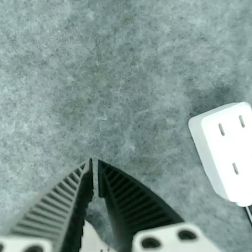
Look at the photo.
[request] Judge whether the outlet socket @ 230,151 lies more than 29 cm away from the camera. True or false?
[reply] False
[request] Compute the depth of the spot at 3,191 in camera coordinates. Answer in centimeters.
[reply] About 14.3 cm from the camera.
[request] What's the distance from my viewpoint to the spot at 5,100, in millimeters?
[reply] 142 mm.
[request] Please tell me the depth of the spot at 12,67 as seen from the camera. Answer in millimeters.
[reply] About 141 mm.
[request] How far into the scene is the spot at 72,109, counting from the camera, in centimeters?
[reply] The spot at 72,109 sits about 14.4 cm away.
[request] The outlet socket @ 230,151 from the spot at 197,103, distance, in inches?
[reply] Approximately 1.4 in.
